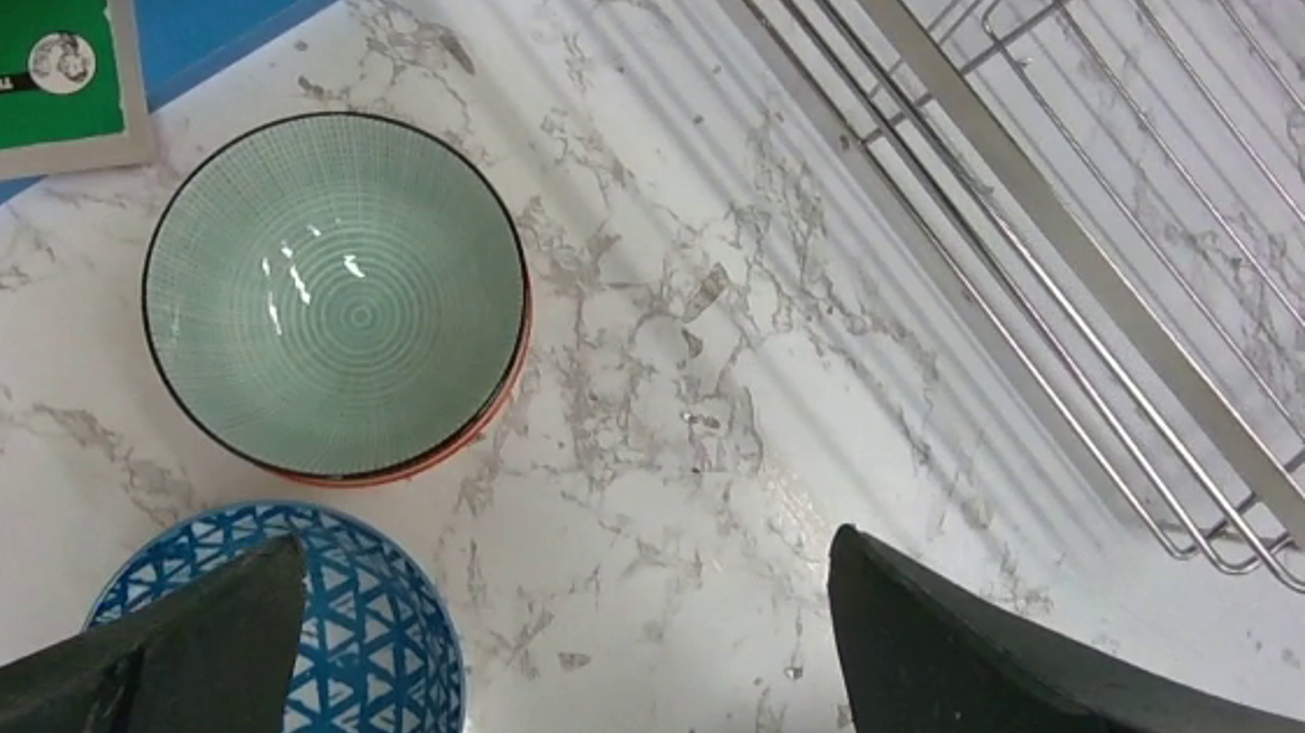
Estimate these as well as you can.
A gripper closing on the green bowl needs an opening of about 11.2 centimeters.
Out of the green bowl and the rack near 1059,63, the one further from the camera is the rack.
